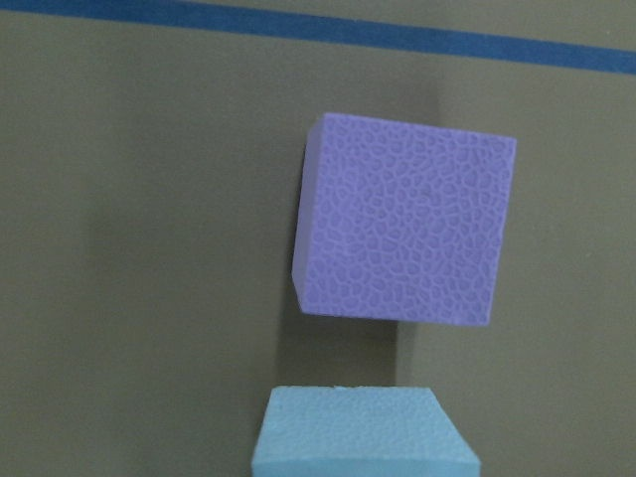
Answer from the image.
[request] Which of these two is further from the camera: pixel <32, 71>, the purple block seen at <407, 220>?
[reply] pixel <32, 71>
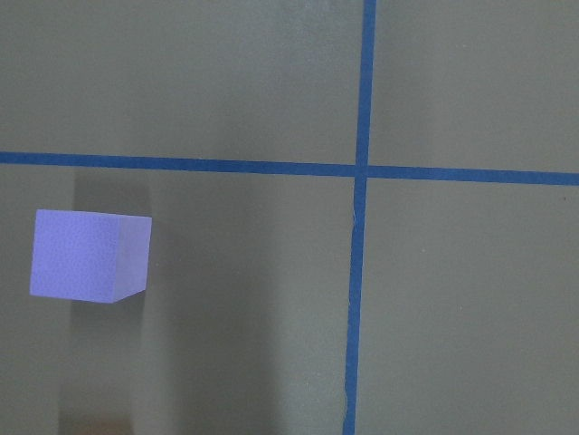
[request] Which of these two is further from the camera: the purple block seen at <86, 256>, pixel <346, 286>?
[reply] pixel <346, 286>
